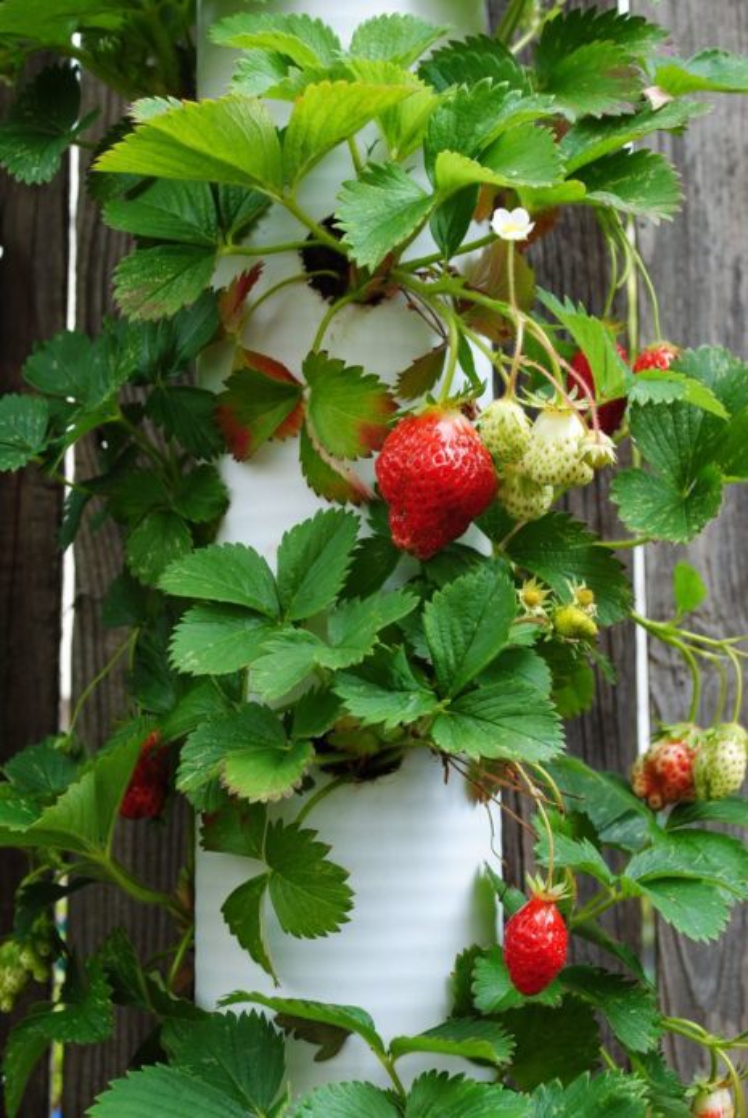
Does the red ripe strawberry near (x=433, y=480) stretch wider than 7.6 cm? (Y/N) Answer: N
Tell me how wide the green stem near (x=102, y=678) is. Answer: 0.2 cm
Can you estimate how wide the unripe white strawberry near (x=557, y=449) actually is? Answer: 2.1 cm
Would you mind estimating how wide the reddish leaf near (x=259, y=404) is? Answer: 3.1 cm
